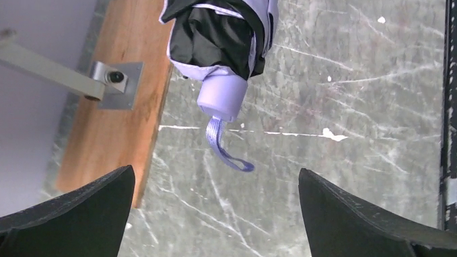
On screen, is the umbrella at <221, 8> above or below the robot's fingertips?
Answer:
Above.
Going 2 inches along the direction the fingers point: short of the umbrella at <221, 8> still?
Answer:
Yes.
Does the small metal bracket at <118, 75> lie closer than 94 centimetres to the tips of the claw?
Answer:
Yes.
